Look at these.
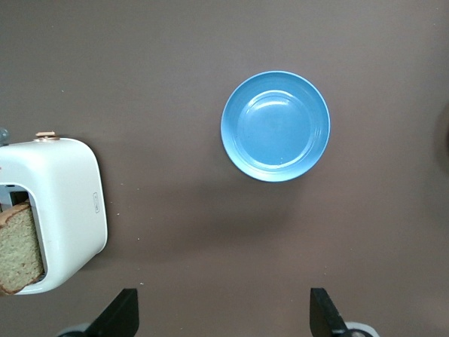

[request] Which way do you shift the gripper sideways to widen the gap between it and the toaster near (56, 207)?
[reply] right
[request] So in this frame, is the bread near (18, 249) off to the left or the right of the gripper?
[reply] left
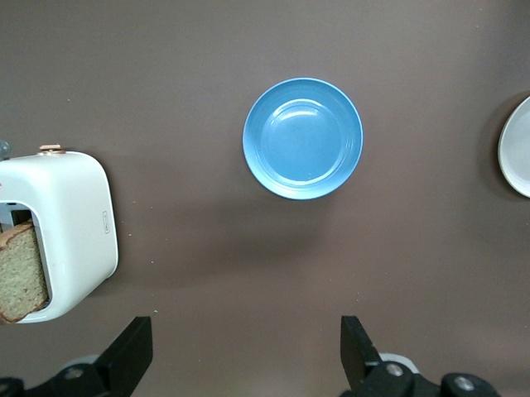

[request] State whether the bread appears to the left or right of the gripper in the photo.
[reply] left
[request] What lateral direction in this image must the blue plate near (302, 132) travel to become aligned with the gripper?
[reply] left
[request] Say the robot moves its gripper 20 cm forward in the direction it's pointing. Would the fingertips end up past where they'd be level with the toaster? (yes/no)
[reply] No
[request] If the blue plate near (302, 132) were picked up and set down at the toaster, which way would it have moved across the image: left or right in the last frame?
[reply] left
